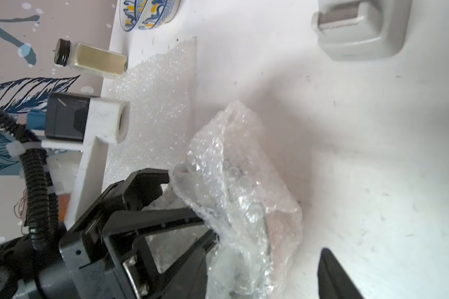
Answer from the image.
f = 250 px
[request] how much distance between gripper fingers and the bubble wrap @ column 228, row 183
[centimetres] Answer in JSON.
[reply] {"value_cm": 5.9}
